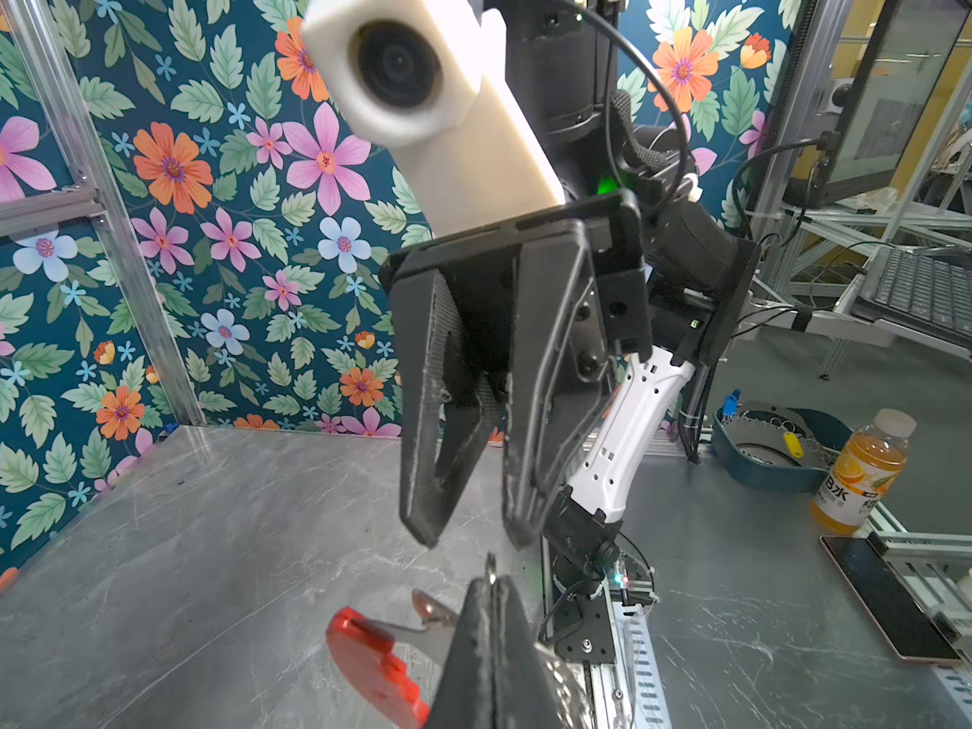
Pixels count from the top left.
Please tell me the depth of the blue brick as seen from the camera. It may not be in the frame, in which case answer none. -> none
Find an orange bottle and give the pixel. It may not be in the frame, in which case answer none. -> <861, 480>
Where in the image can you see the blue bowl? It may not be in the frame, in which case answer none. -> <774, 454>
